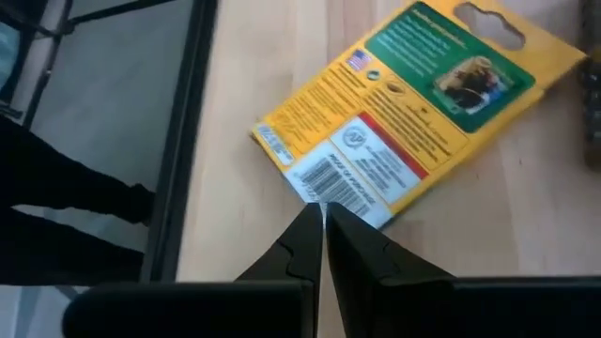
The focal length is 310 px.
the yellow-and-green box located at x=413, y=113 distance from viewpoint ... 12.5 centimeters
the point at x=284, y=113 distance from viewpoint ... 14.5 centimeters
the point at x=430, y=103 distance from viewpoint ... 12.4 centimeters
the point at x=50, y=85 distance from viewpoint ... 163.3 centimeters
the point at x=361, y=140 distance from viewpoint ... 12.8 centimeters
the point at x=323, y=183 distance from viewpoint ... 12.8 centimeters
